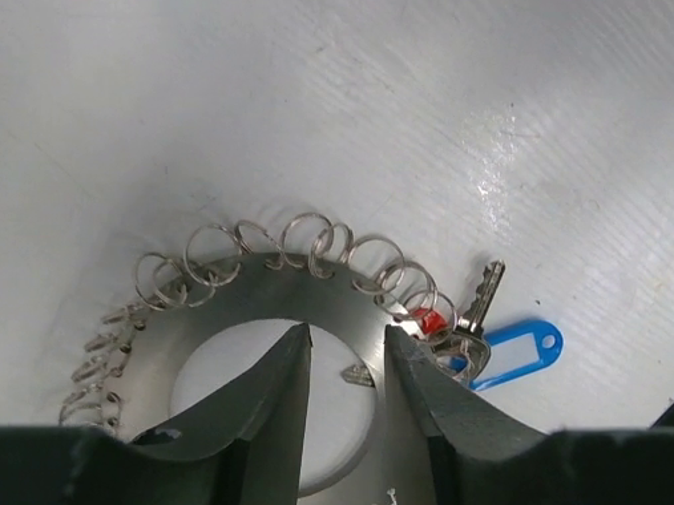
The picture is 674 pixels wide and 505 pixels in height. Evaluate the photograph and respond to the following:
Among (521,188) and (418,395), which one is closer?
(418,395)

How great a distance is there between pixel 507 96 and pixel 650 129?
0.061 metres

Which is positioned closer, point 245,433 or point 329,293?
point 245,433

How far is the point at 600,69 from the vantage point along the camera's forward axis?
0.193m

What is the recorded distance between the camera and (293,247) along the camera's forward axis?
0.655 feet

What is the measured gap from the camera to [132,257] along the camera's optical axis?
195 millimetres

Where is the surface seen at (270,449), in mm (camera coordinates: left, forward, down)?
(10, 80, 31)

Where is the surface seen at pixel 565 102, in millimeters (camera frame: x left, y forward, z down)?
(-86, 195, -56)

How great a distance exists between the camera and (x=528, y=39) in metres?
0.188

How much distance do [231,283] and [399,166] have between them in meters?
0.077

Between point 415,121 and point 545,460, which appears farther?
point 415,121

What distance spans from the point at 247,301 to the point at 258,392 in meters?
0.110

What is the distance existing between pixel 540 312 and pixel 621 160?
0.226ft

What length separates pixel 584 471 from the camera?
0.031 m

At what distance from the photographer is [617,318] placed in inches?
8.75

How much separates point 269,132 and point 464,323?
10.8 cm

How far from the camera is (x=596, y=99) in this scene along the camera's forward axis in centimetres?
19.6

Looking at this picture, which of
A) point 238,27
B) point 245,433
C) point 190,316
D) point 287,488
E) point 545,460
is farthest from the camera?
point 190,316

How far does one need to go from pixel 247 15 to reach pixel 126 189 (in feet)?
0.240

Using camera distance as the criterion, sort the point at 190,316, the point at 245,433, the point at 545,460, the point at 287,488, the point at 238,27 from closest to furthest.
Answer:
the point at 545,460
the point at 245,433
the point at 287,488
the point at 238,27
the point at 190,316

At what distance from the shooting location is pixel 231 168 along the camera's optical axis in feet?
0.622

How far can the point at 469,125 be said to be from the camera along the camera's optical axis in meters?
0.194

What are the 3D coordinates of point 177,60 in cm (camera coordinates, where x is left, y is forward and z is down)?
(5.4, 17.9, -6.4)
